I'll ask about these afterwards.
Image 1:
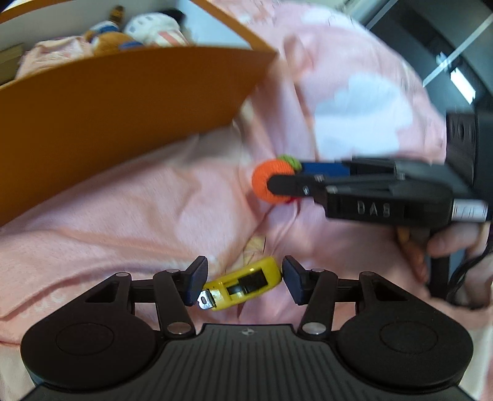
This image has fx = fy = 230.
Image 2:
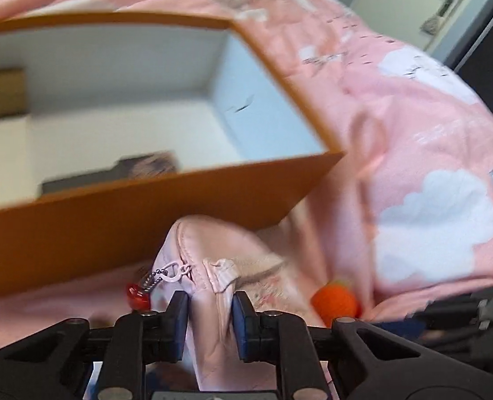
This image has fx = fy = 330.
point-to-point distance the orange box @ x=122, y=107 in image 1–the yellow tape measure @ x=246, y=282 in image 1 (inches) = 5.7
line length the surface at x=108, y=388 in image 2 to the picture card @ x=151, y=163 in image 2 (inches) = 10.1
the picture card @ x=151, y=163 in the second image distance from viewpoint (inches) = 11.7
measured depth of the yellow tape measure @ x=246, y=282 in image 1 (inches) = 5.1
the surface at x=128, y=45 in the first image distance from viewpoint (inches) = 6.7
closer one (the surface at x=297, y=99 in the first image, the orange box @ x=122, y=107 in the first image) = orange box @ x=122, y=107 in the first image
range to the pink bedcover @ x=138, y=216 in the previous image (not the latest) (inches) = 6.7
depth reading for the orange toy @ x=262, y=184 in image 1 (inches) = 8.2
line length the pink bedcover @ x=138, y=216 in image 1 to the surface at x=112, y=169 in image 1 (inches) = 2.1
